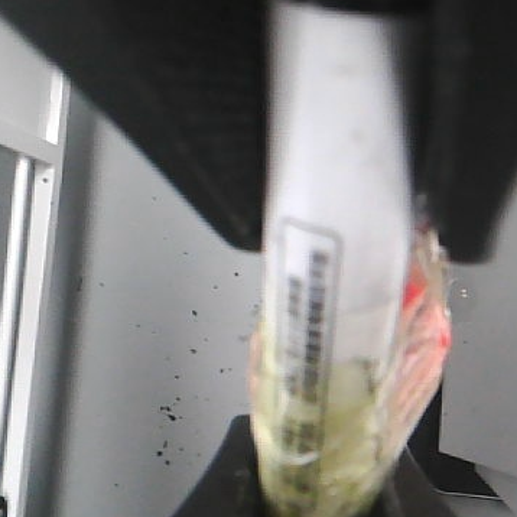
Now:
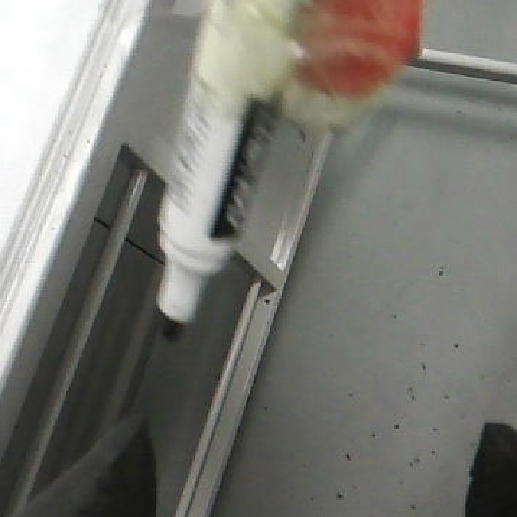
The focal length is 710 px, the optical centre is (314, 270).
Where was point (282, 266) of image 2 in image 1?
[52, 141]
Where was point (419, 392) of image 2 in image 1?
hidden
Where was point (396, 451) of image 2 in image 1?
[241, 298]
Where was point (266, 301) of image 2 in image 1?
[43, 179]
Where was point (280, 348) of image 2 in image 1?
[103, 221]
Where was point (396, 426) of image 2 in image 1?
[236, 275]
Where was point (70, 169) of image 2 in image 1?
out of view
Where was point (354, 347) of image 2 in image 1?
[180, 205]
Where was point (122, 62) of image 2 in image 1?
out of view
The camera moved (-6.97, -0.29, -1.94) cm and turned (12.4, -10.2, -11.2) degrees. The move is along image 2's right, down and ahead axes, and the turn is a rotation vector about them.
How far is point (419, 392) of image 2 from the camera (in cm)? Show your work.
Match in image 1: hidden, so can't triangulate
Depth by eye ≈ 103.6 cm
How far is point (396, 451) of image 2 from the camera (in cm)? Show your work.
Match in image 1: (241, 298)
Lens distortion: small
Corrected for the turn = (241, 298) rotated by (-12.4, 10.2, 11.2) degrees = (348, 452)
Shift in x = 348 - 396 = -48 px
Pixels from centre = 348 - 314 = 34 px
Depth = (focal length · move right - pixels from centre · move ahead) / shift = (710 · (-6.97) - 34 · (-1.94)) / (-48) = (-4948.7 - (-65.96)) / (-48) = -4882.74 / (-48) = 101.7 cm
